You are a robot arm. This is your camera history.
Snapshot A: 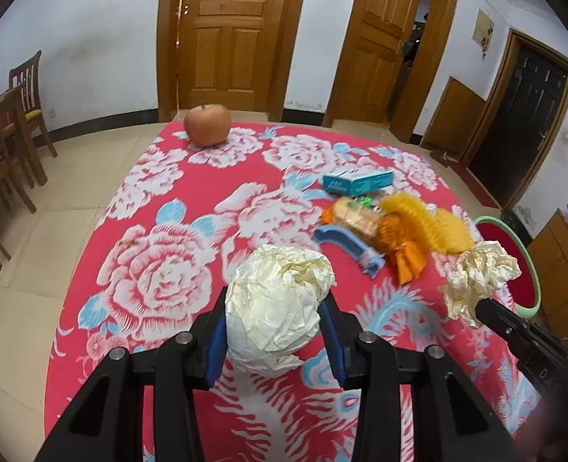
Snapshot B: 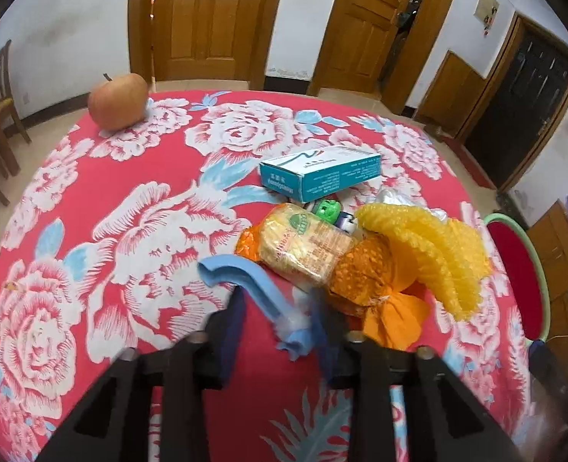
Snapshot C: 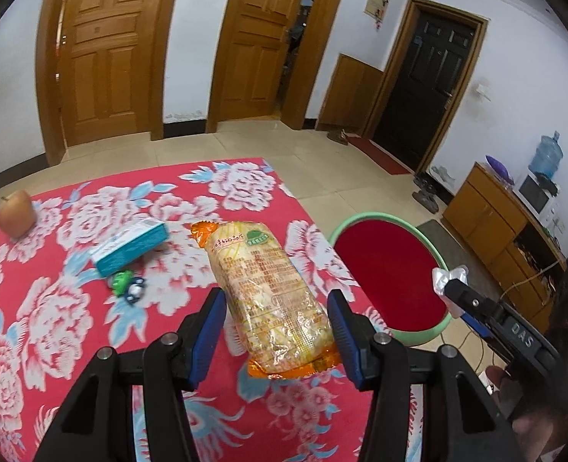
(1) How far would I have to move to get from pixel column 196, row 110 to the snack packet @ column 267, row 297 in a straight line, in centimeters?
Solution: I'd say 184.6 cm.
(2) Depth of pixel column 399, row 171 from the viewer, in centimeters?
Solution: The depth is 216.7 cm.
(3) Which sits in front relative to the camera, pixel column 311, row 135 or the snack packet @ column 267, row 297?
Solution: The snack packet @ column 267, row 297, it seems.
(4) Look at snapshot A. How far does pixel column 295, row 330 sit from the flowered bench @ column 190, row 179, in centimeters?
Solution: Looks like 23.9 cm.
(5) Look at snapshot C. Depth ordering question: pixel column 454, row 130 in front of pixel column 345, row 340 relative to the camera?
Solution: No.
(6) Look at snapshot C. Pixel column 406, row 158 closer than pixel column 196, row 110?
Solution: No.
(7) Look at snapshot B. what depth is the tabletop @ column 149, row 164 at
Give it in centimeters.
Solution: The depth is 17.5 cm.
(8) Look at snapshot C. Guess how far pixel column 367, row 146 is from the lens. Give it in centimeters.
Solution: I'd estimate 244.3 cm.
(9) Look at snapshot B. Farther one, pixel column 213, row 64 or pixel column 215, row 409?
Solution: Pixel column 213, row 64, by depth.
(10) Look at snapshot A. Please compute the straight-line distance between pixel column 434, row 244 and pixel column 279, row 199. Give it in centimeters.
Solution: Around 17.2 cm.
